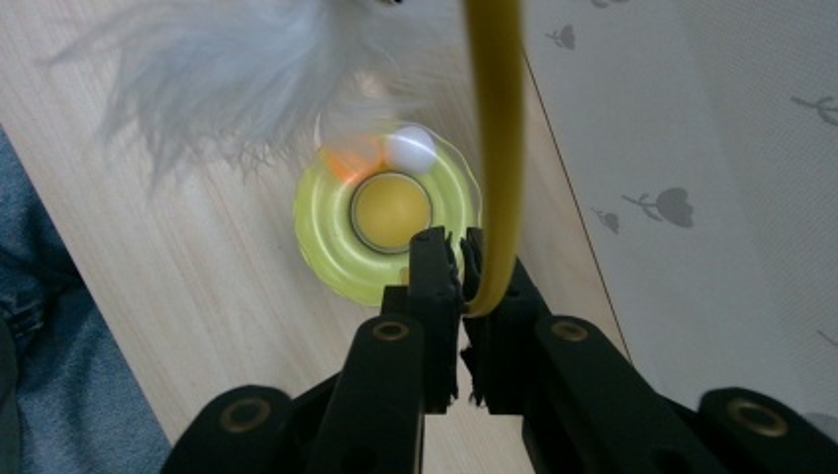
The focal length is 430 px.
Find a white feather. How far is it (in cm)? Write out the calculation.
Position in the image: (246, 74)
Edges: (110, 95), (428, 56)
Span in pixels = √((428 - 110)² + (95 - 56)²) = 320 px
Real span ≈ 16.8 cm
Depth = focal length × real span / span in pixels = 430 × 16.8 / 320 = 22.6 cm
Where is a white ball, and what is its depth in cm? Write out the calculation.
Position in the image: (412, 149)
Edges: (388, 150), (435, 150)
Span in pixels = 435 - 388 = 47 px
Real span ≈ 2.1 cm
Depth = focal length × real span / span in pixels = 430 × 2.1 / 47 = 19.2 cm
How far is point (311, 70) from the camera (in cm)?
23.1
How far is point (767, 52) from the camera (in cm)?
12.5
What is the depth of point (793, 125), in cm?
12.7
